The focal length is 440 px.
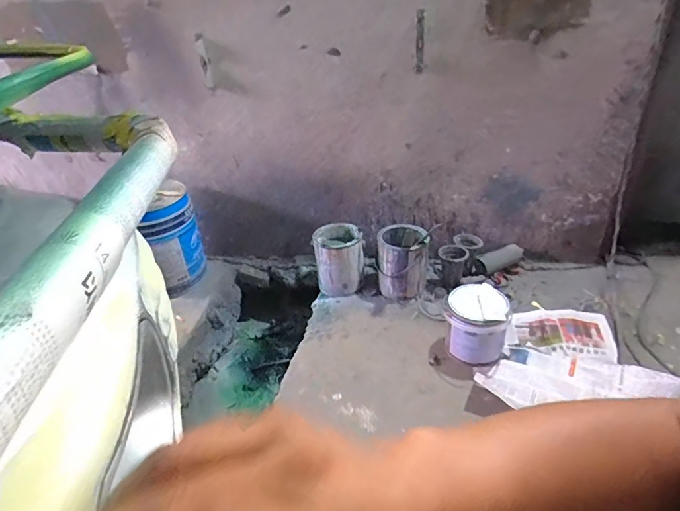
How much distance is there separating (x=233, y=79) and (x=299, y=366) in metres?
0.920

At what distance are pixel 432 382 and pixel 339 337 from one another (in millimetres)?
299

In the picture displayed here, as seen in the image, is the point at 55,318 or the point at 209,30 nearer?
the point at 55,318

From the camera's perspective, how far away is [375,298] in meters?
1.467

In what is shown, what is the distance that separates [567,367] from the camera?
3.632 ft

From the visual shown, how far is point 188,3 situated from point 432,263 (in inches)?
44.38

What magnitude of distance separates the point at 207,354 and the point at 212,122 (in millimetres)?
788

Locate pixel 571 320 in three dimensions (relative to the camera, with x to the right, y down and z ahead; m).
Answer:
(0.650, 0.183, 1.231)

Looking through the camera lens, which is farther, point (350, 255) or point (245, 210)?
point (245, 210)

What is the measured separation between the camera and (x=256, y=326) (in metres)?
1.758

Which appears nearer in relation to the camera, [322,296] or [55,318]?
[55,318]

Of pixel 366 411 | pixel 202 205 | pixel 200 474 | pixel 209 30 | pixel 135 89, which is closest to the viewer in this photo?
pixel 200 474

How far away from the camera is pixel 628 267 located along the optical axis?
1511 millimetres

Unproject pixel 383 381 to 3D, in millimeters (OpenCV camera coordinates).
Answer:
(113, 328, 1142)

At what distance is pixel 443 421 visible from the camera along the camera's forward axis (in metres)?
1.010

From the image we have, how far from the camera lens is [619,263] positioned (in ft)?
5.001

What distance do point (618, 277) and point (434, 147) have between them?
2.474ft

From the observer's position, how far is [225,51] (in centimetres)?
135.6

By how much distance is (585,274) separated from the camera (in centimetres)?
148.1

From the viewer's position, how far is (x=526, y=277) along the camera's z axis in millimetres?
1489

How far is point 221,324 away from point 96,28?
1.043 metres

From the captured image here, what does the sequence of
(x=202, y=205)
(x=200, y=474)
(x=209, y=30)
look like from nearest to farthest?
(x=200, y=474)
(x=209, y=30)
(x=202, y=205)

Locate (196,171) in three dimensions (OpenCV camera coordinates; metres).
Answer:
(-0.529, -0.310, 1.612)
